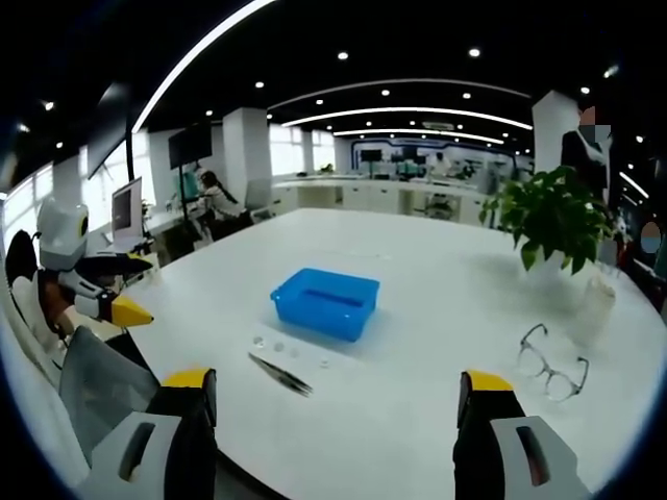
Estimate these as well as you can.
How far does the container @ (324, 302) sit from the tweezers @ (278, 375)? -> ~0.18 meters
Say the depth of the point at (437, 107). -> ~3.27 meters
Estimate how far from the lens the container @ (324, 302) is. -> ~0.43 meters
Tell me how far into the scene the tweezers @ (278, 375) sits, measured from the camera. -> ~0.28 meters
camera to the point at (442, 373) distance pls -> ~0.26 meters
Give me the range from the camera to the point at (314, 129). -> ~5.57 meters
